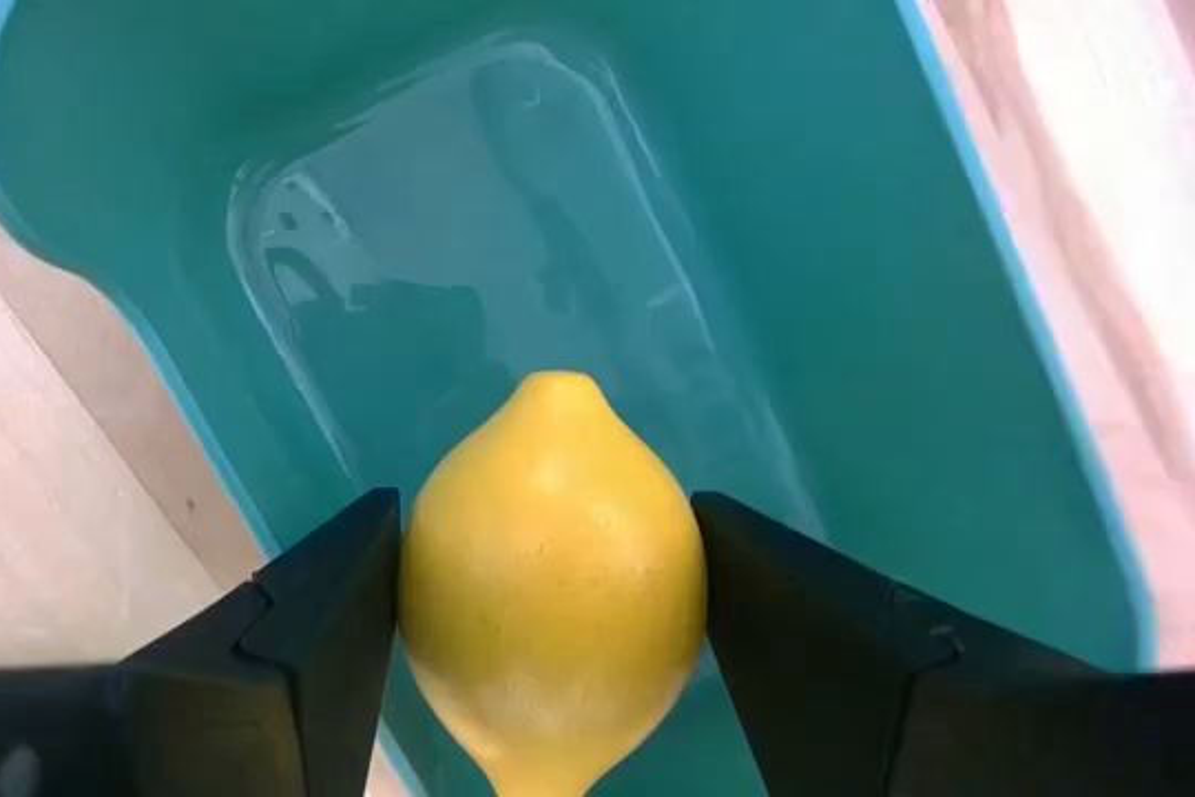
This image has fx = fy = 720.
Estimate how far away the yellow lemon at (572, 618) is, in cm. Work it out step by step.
Real span ≈ 4.4 cm
Edge pixels: (439, 464), (660, 720)
Apparent span = √((660 - 439)² + (720 - 464)²) = 338 px
Distance from the camera = focal length × real span / apparent span = 720 × 4.4 / 338 = 9.4 cm
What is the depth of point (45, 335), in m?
0.133
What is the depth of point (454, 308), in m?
0.141
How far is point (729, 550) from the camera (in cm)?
9.2
